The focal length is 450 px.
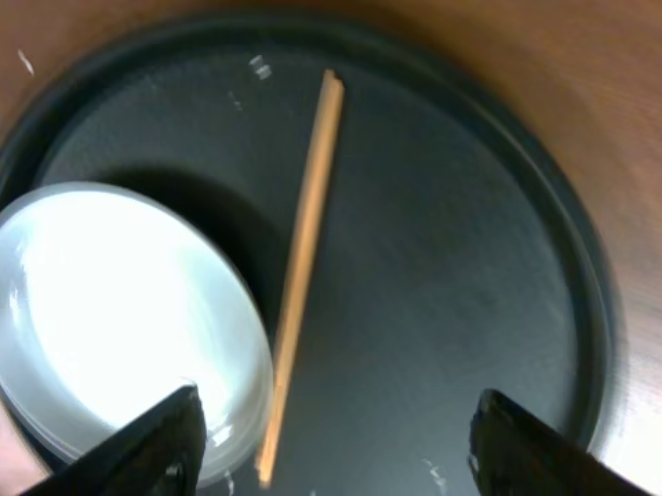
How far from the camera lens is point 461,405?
0.806ft

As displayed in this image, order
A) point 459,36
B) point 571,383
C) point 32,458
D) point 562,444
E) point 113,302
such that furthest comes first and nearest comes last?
point 32,458 → point 113,302 → point 571,383 → point 459,36 → point 562,444

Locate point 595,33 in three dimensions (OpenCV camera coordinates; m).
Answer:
(0.115, -0.093, 0.190)

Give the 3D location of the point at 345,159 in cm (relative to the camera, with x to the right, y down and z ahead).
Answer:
(0.7, -4.4, 22.3)

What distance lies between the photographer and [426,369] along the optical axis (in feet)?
0.802

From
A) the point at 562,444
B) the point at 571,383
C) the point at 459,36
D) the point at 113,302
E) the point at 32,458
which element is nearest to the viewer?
the point at 562,444

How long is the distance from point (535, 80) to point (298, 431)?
23.2 centimetres

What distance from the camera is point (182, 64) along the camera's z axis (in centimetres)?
22.1

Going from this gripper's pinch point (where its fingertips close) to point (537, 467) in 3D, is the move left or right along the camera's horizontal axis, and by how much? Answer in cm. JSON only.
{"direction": "right", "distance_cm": 3.0}

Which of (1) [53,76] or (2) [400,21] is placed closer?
(2) [400,21]

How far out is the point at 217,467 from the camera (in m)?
0.287

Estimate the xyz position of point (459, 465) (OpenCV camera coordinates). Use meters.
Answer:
(0.075, 0.126, 0.257)

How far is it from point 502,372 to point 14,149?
29.2 centimetres

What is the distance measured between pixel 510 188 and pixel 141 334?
21.8 centimetres

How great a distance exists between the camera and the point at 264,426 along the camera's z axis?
268 millimetres

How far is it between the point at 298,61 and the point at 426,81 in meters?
0.061

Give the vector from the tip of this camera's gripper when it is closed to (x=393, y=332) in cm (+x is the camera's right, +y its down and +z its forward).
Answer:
(3.3, 1.1, 14.7)

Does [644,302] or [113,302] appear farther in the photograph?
[113,302]

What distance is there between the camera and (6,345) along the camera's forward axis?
0.898 feet

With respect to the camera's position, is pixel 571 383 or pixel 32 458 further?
pixel 32 458

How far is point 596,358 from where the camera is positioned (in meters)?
0.220

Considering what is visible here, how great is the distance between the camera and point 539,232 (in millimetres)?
212

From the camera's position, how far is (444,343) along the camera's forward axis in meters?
0.238

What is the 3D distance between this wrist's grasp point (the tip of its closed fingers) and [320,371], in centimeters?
16.7

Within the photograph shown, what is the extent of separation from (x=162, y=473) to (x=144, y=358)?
21.1 centimetres

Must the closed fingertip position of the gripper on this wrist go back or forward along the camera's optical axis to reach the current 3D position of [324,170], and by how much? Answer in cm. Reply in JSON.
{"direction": "forward", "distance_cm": 13.0}

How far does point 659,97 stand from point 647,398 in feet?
0.493
